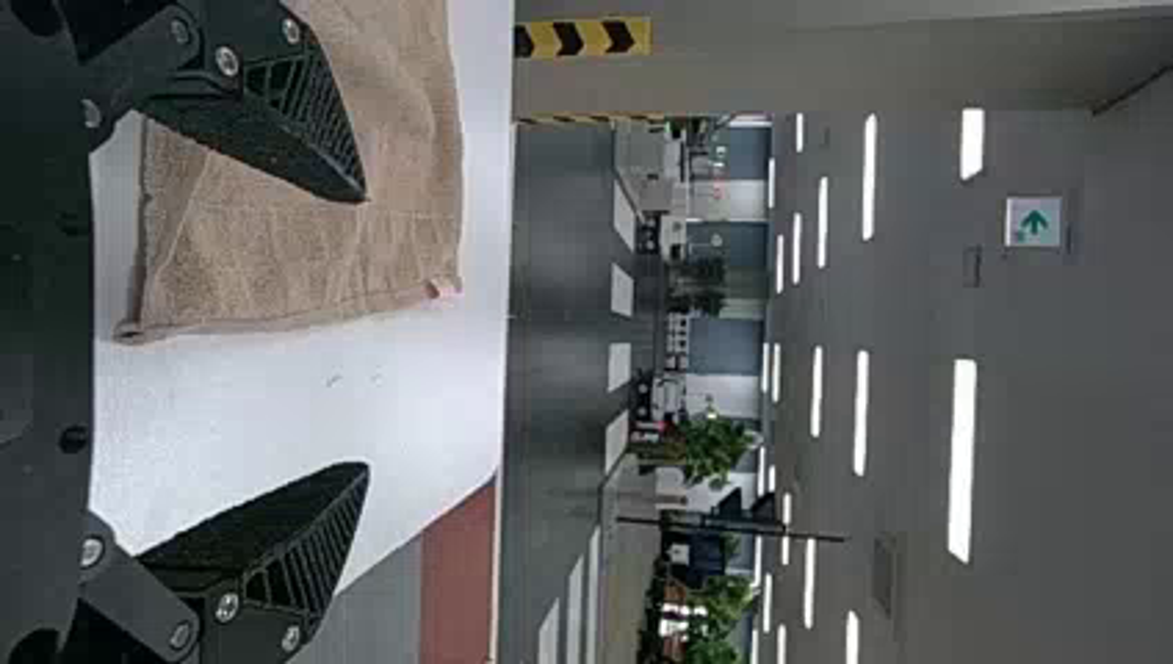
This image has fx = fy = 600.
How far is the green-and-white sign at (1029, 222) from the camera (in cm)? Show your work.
Real size: about 23.7 cm
Opposite edges: (1005, 222), (1060, 222)
Size in the image = 1060 - 1005 = 55 px
Distance from the camera = focal length * real size / size in the image = 600 * 23.7 / 55 = 258.5 cm
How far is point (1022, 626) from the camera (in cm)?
303.5
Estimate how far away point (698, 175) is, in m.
10.23
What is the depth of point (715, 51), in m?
2.24
